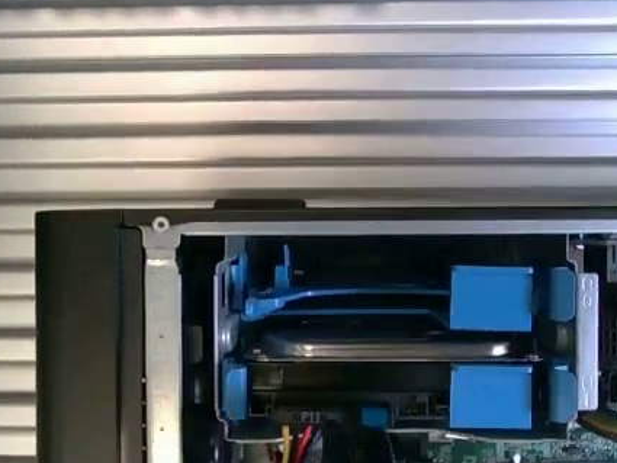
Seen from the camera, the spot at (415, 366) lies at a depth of 19.1 cm.
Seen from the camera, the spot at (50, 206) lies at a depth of 35.2 cm.
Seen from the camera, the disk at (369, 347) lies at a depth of 19.4 cm.
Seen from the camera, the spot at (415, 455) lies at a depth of 32.2 cm.
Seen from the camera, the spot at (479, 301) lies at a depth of 18.4 cm.
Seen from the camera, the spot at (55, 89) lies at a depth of 35.1 cm.
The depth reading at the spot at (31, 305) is 35.3 cm.
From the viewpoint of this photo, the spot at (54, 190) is 35.2 cm away.
